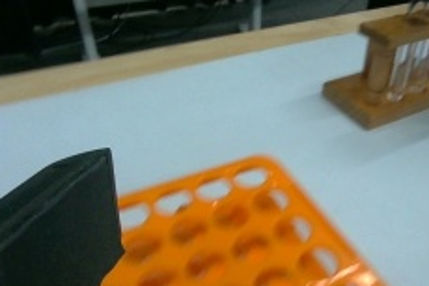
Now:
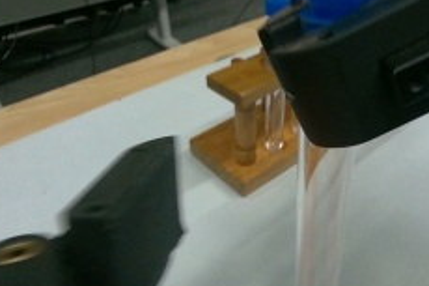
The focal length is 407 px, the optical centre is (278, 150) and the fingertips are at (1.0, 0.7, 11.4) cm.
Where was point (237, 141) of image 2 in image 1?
[370, 84]
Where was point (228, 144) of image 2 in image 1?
[357, 90]
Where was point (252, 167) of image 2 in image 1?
[379, 107]
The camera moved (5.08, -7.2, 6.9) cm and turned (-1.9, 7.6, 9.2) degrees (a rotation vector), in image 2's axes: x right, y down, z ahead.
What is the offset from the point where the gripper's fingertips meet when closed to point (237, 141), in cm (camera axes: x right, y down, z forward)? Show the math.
In image 1: (370, 84)
Lens distortion: small
Without the rotation = (370, 84) rotated by (1.9, -7.6, -9.2) degrees = (303, 62)
Parallax in y = 62 - 141 = -79 px
Pixels from centre = 62 - 150 = -88 px
Depth = (focal length × move down - pixels from centre × move ahead) / parallax = (407 × (-7.2) - (-88) × 6.9) / (-79) = (-2930.4 - (-607.2)) / (-79) = -2323.2 / (-79) = 29.4 cm
Right of the camera = (x - centre x) × depth / focal length = (237 - 278) × 29.4 / 407 = -3.0 cm
Down from the camera = (y - centre y) × depth / focal length = (141 - 150) × 29.4 / 407 = -0.7 cm
From the fingertips = (right, down, depth) - fingertips = (-3.0, -0.7, 29.4) - (1.0, 0.7, 11.4) = (-4.0, -1.4, 18.0) cm
Would closing now pinch that exact spot? no
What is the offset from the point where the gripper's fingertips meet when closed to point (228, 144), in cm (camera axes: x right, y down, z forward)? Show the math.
In image 1: (357, 90)
Lens distortion: small
Without the rotation = (357, 90) rotated by (1.9, -7.6, -9.2) degrees = (291, 70)
Parallax in y = 70 - 144 = -74 px
Pixels from centre = 70 - 150 = -80 px
Depth = (focal length × move down - pixels from centre × move ahead) / parallax = (407 × (-7.2) - (-80) × 6.9) / (-74) = (-2930.4 - (-552)) / (-74) = -2378.4 / (-74) = 32.1 cm
Right of the camera = (x - centre x) × depth / focal length = (228 - 278) × 32.1 / 407 = -3.9 cm
Down from the camera = (y - centre y) × depth / focal length = (144 - 150) × 32.1 / 407 = -0.5 cm
From the fingertips = (right, down, depth) - fingertips = (-3.9, -0.5, 32.1) - (1.0, 0.7, 11.4) = (-4.9, -1.2, 20.7) cm
Would closing now pinch that exact spot? no
